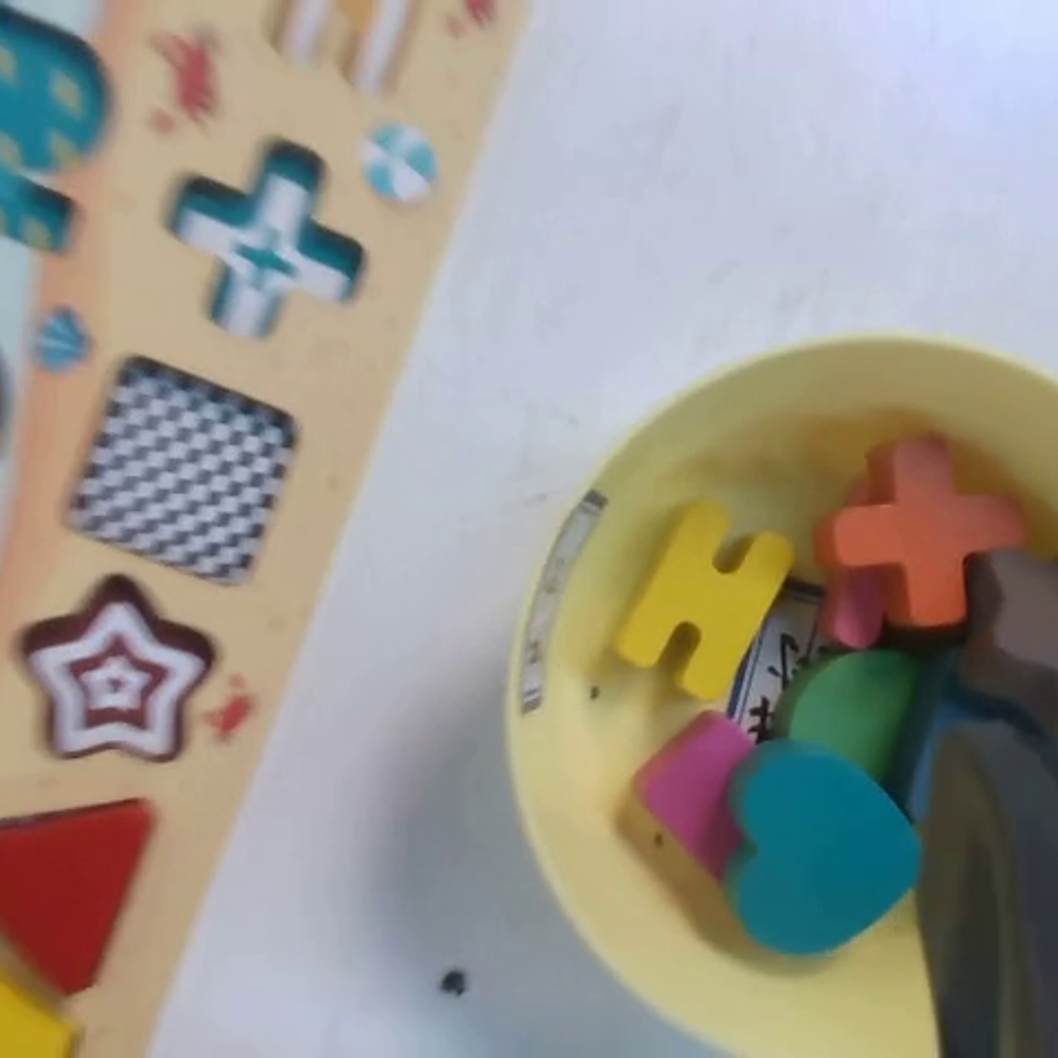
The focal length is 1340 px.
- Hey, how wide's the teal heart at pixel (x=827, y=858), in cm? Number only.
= 3.4
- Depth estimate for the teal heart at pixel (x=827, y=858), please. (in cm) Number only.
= 23.2
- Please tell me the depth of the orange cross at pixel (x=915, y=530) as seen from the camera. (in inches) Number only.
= 9.2
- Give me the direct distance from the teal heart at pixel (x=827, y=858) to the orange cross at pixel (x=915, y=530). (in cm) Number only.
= 5.9
